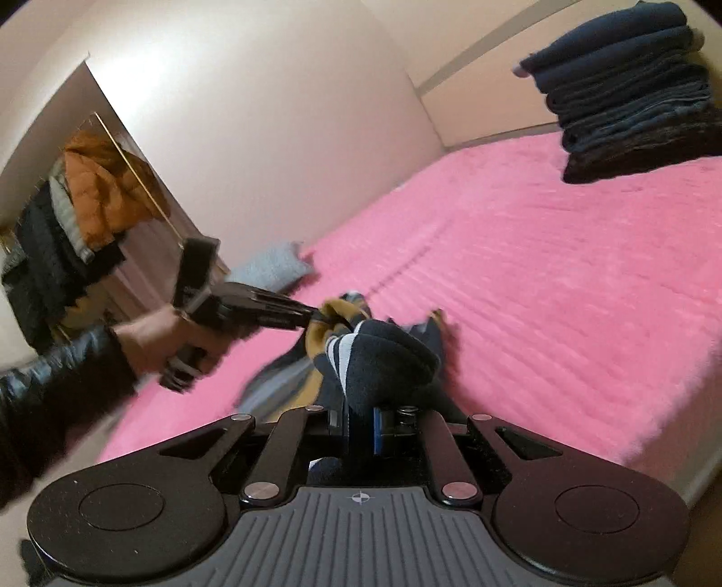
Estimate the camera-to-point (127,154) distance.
139.3 centimetres
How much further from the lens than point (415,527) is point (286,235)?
144.8 centimetres
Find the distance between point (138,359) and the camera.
35.3 centimetres
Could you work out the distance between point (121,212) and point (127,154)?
35.0 centimetres
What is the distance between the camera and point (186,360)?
37.4 centimetres
